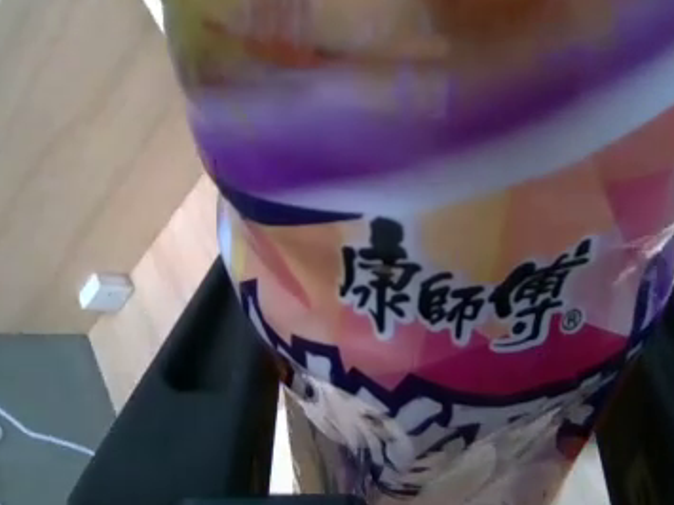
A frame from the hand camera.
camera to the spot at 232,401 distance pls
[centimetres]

8.2

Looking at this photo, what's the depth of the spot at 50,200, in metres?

1.182

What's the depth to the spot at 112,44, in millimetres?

1026

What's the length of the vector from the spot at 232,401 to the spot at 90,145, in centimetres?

115.3

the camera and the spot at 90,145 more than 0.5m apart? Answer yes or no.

Yes.

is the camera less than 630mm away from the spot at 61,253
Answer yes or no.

No.

